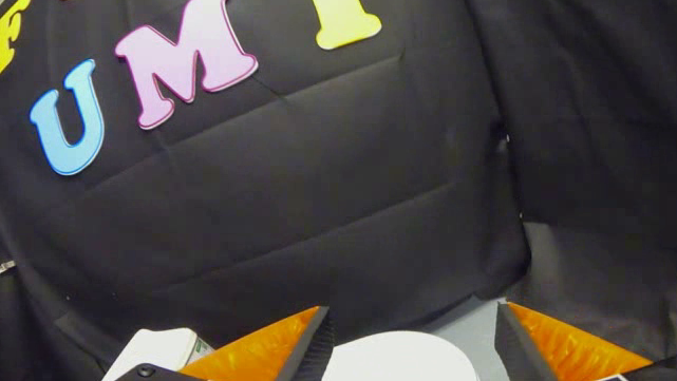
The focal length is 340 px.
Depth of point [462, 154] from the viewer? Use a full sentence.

The picture puts point [462, 154] at a depth of 92.6 cm.

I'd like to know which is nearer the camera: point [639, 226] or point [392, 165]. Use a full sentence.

Point [639, 226] and point [392, 165] differ in depth, and the closer of them is point [639, 226].

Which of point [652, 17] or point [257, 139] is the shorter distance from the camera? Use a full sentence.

Of point [257, 139] and point [652, 17], the one nearer the lens is point [652, 17].

